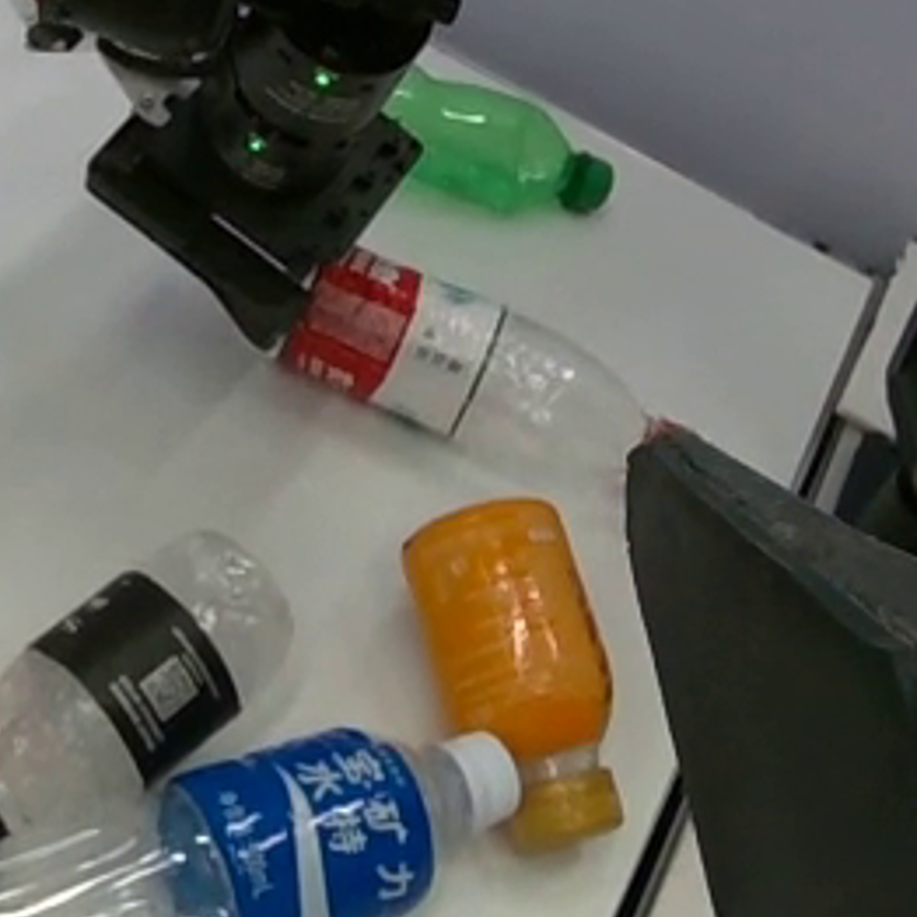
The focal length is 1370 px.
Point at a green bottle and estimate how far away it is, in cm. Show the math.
Location: (484, 148)
Opposite edges: (479, 209), (517, 97)
Size in the image = sqrt((517 - 479)^2 + (209 - 97)^2) = 118 px
Actual size: about 6.5 cm
Depth = focal length * actual size / size in the image = 1370 * 6.5 / 118 = 75.5 cm
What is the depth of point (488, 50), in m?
0.920
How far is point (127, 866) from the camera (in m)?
0.398
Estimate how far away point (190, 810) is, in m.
0.409
